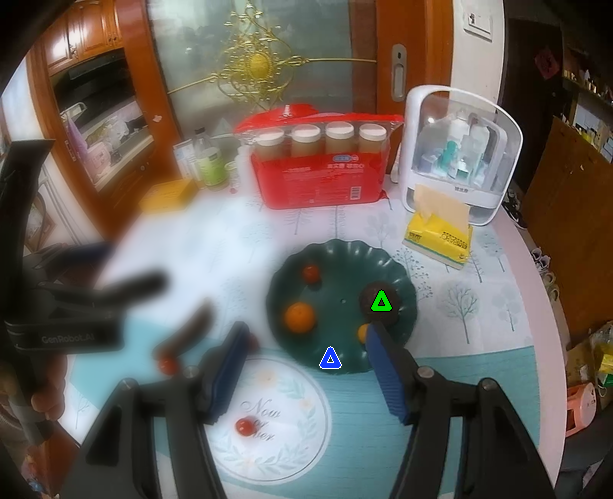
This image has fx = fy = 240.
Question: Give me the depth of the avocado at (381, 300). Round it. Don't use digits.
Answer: thirty-one centimetres

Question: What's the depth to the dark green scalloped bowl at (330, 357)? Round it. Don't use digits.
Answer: thirty-one centimetres

